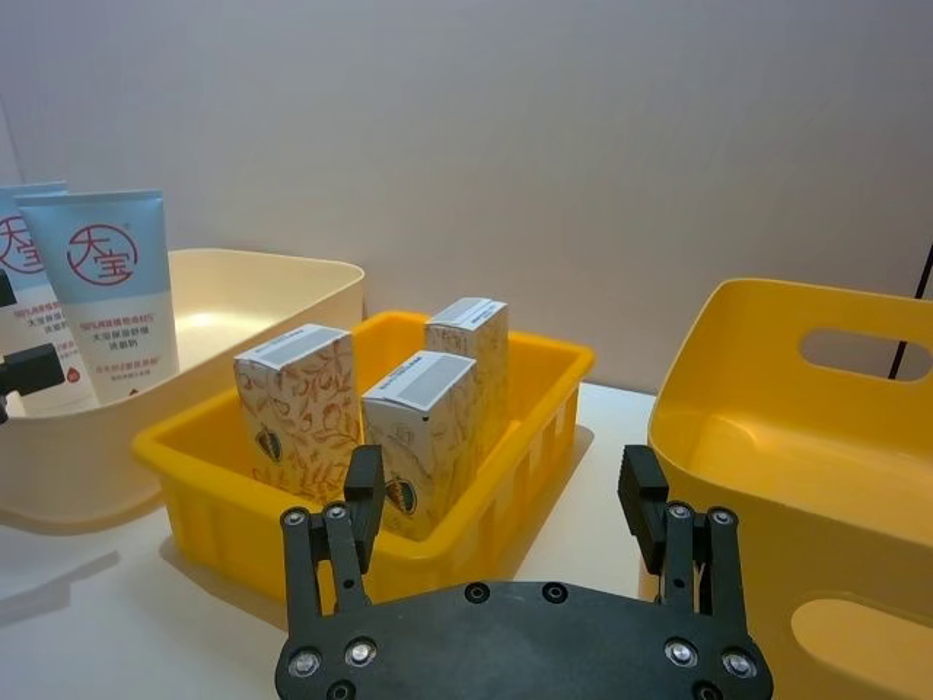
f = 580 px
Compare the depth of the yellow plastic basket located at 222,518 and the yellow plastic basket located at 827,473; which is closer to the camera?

The yellow plastic basket located at 222,518 is closer.

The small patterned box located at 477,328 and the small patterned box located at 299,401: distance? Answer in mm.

Approximately 113 mm.

